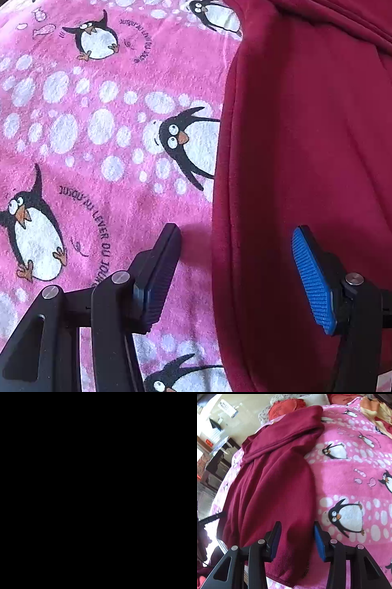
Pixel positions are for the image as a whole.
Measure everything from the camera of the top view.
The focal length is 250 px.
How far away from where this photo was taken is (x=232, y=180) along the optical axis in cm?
12.1

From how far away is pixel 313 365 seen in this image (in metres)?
0.107

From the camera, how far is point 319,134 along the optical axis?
0.146 meters

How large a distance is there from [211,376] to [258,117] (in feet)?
0.487

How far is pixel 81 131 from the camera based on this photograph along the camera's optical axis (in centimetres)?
13.3

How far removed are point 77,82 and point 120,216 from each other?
0.303 ft

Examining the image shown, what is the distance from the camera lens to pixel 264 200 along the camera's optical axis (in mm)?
129

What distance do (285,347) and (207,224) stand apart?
8.0cm

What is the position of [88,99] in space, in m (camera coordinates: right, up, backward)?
(-0.069, 0.058, -0.138)

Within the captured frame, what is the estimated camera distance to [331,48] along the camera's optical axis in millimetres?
179

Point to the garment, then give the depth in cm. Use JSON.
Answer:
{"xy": [341, 149], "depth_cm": 14.5}

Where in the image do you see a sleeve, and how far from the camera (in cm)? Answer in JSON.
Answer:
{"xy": [373, 15], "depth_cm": 17.5}

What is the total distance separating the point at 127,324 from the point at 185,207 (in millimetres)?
75

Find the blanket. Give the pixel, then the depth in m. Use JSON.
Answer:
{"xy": [48, 117], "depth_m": 0.129}

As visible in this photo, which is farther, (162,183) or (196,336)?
(162,183)

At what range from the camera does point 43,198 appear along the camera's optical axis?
11.8 cm

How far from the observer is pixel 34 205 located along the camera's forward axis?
0.381 ft

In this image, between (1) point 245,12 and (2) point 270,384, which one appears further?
(1) point 245,12

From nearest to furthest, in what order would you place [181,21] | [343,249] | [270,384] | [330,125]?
[270,384] < [343,249] < [330,125] < [181,21]

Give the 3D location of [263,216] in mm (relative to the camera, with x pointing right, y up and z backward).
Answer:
(35, -11, -127)
